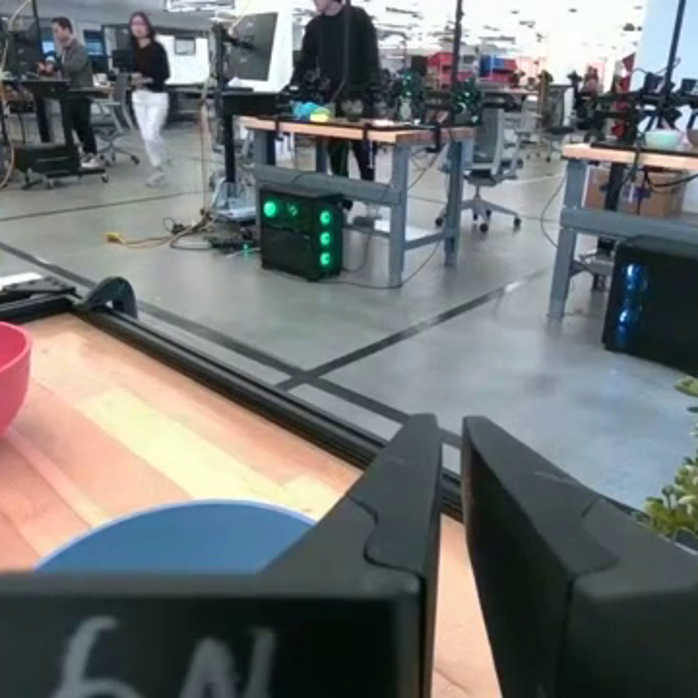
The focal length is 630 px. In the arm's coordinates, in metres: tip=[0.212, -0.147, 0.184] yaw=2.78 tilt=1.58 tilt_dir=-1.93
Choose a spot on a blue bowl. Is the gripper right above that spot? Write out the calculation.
Blue bowl: pixel (179, 534)
Where the gripper would land: below the picture
Gap right in the picture ≈ -0.104 m
Gap up in the picture ≈ 0.154 m
Picture right, in the arm's axes = (cos(yaw), sin(yaw)) = (cos(2.78), sin(2.78)) = (-0.935, 0.354)
Picture up, in the arm's axes = (-sin(yaw), cos(yaw)) = (-0.354, -0.935)
Move = gap right × picture right + gap up × picture up = -0.104 × (-0.935, 0.354) + 0.154 × (-0.354, -0.935) = (0.043, -0.181) m
Target = tip + move = (0.212, -0.147) + (0.043, -0.181) = (0.255, -0.328) m
Length of the move = √(0.043² + (-0.181)²) = 0.186 m
Lined up (within 0.02 m)? 0.186 ≥ 0.02, so no
